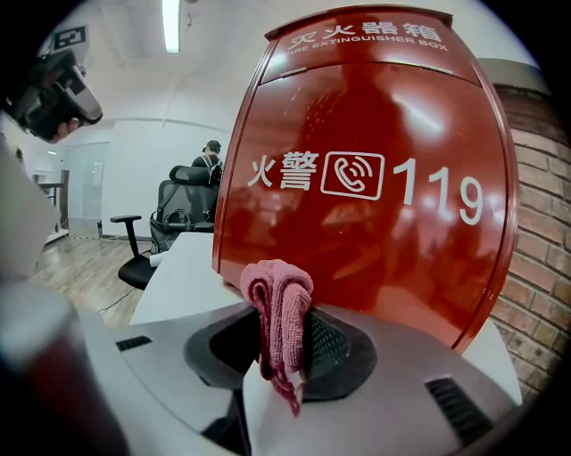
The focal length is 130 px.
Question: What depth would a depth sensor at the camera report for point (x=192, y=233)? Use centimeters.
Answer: Approx. 43.0 cm

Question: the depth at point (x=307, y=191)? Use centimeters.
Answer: Approx. 11.0 cm

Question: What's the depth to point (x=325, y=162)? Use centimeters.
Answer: Approx. 10.1 cm

